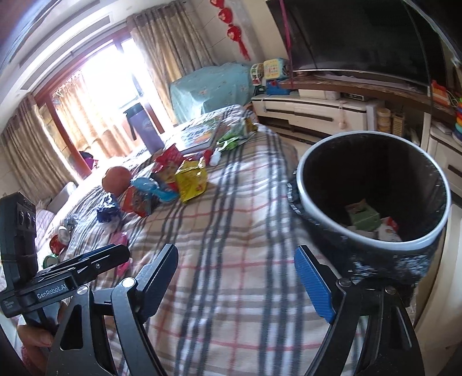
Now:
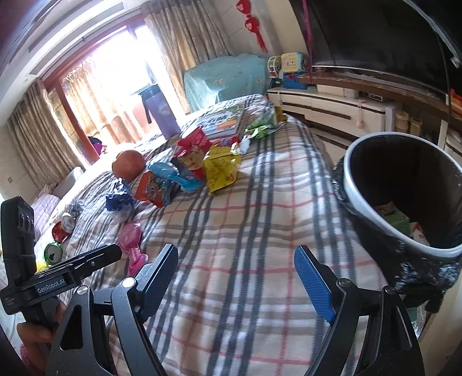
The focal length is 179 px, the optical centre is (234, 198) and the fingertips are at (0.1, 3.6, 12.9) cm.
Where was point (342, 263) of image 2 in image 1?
[289, 258]
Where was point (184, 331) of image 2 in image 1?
[159, 319]
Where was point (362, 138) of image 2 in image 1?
[322, 141]
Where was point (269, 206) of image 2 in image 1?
[230, 211]
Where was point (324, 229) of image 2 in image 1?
[274, 228]
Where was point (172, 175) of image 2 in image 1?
[152, 189]
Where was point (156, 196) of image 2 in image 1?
[140, 207]
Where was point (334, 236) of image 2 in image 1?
[283, 234]
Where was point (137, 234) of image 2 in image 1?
[124, 242]
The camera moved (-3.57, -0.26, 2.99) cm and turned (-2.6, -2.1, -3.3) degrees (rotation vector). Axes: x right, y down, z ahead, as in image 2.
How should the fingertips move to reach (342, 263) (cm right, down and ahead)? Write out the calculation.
In image 1: (289, 258)
Lens distortion: too large to triangulate
Depth ≈ 11.8 cm
Right of the camera ≈ 8.7 cm
Down from the camera ≈ 5.2 cm
From the fingertips = (right, down, depth) - fingertips = (8.7, 5.2, 11.8) - (0.1, 3.6, 12.9) = (8.6, 1.6, -1.1) cm
Would closing now pinch that exact spot? no
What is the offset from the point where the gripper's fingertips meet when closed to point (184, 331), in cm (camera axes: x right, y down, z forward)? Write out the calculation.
In image 1: (159, 319)
Lens distortion: large, but it mostly cancels out here
Without the rotation = (159, 319) rotated by (2.6, 2.1, 3.3) degrees = (162, 302)
Parallax in y = 302 - 331 = -29 px
Pixels from centre = 302 - 198 = 104 px
Depth = (focal length × move down - pixels from centre × move ahead) / parallax = (179 × (-0.26) - 104 × 2.99) / (-29) = (-46.54 - 310.96) / (-29) = -357.5 / (-29) = 12.3 cm
Right of the camera ≈ -4.5 cm
Down from the camera ≈ 11.9 cm
From the fingertips = (right, down, depth) - fingertips = (-4.5, 11.9, 12.3) - (0.1, 3.6, 12.9) = (-4.6, 8.3, -0.6) cm
Would closing now pinch that exact spot? no
